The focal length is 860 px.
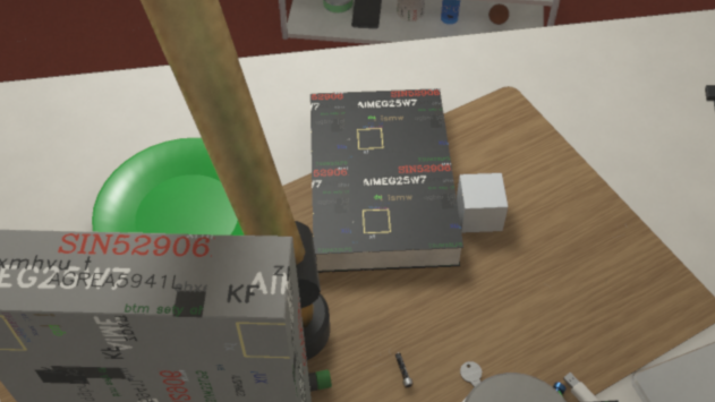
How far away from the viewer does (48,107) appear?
978 millimetres

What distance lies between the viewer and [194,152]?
917 millimetres

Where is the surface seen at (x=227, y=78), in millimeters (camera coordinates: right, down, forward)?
(-77, -73, 509)

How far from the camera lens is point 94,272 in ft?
1.63

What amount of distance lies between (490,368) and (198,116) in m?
0.39

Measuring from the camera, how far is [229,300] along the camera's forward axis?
48.6cm

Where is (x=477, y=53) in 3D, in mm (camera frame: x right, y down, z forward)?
(144, -176, 1026)

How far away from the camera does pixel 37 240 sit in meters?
0.51

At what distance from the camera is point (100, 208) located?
869 mm

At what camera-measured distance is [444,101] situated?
3.216ft

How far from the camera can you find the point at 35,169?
0.92m

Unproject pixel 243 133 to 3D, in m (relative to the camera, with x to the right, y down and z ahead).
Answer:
(-0.073, -0.043, 0.548)

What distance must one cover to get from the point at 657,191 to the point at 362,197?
31.4cm

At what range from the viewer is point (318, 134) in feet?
2.97

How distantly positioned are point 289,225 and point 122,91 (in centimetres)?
43.3
